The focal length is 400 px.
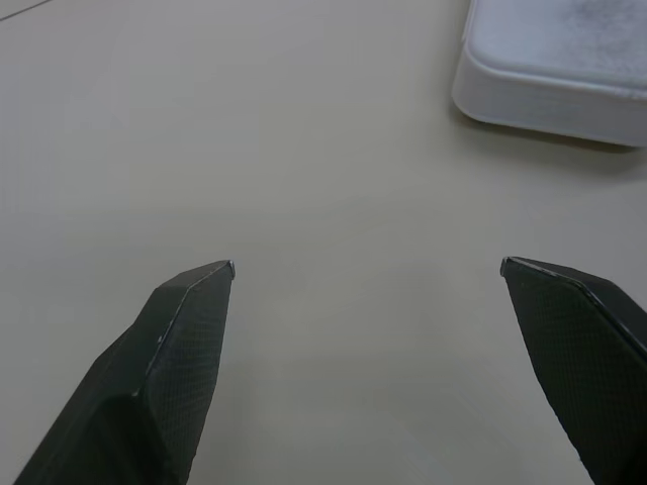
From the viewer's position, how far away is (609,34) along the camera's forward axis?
13.9 centimetres

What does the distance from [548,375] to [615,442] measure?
0.063 feet

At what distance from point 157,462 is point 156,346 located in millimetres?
17

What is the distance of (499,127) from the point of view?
16.1cm

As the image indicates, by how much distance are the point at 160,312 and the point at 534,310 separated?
0.249ft

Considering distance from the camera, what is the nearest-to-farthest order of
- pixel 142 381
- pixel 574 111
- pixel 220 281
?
pixel 142 381, pixel 220 281, pixel 574 111

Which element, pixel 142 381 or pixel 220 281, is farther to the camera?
pixel 220 281

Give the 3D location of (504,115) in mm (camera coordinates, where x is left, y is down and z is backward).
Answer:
(-68, -48, -147)

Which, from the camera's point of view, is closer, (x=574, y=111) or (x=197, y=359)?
(x=197, y=359)

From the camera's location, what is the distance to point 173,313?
0.066 metres

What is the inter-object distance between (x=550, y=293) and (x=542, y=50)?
10.1 cm

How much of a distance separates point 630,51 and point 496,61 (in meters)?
0.045

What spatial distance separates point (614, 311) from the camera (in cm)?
6.5

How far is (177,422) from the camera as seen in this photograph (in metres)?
0.063

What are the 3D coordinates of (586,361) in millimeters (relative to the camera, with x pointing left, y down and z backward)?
(-46, 20, -69)

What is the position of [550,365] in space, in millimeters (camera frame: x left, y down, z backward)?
(-46, 25, -80)

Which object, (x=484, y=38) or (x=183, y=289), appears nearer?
(x=183, y=289)

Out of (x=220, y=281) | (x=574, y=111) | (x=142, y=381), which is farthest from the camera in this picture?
(x=574, y=111)

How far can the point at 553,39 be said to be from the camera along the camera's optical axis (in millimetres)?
139

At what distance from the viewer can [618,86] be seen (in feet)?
0.420

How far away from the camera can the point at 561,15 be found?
146 millimetres

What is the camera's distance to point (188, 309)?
0.071 metres

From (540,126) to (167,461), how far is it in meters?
0.156
